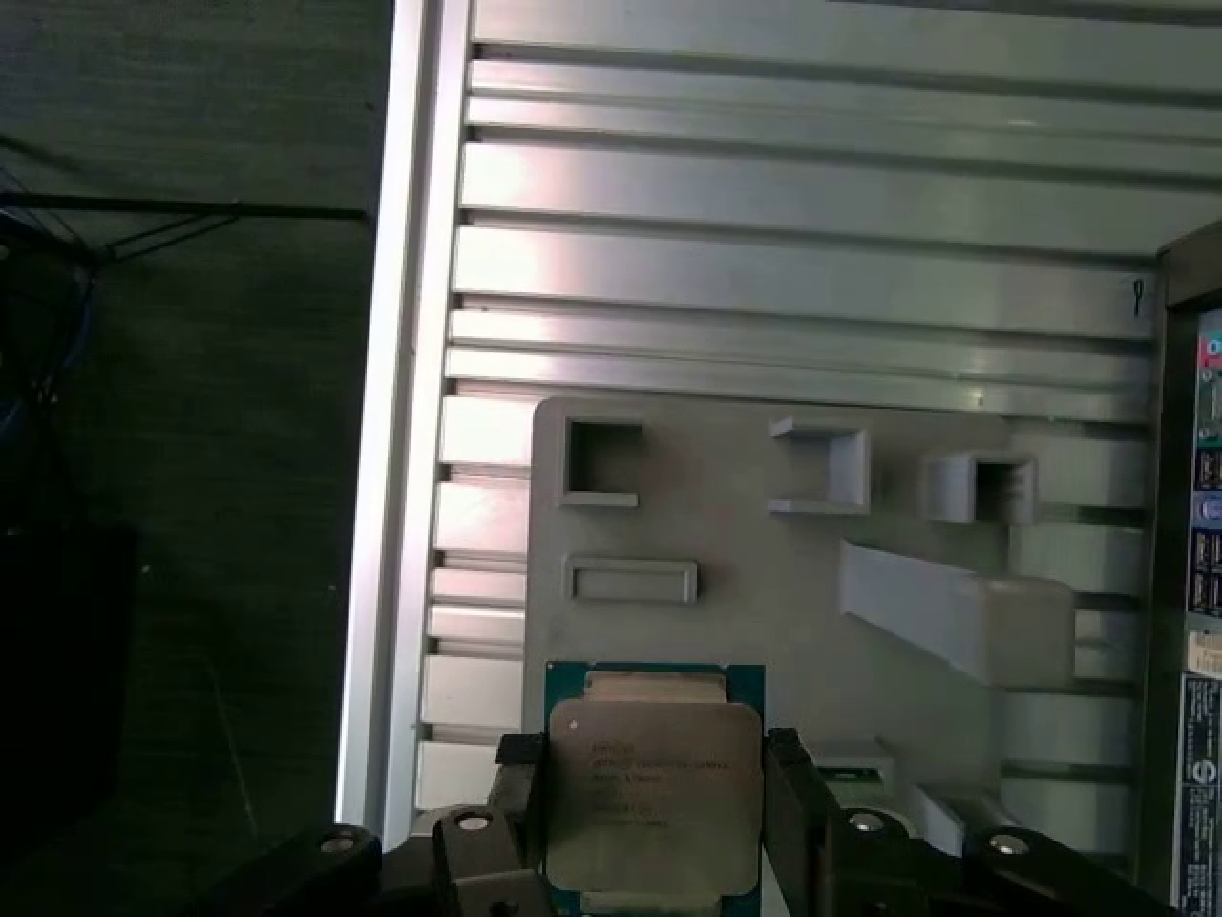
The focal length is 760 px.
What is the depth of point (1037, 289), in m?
0.351
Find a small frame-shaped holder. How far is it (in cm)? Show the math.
Position in the image: (978, 486)
Edge pixels: (923, 488), (1035, 488)
Size in the image = 1035 - 923 = 112 px
True size ≈ 4.5 cm
Depth = focal length * true size / size in the image = 760 * 4.5 / 112 = 30.5 cm
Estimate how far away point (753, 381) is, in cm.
35.0
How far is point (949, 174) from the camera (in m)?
0.353
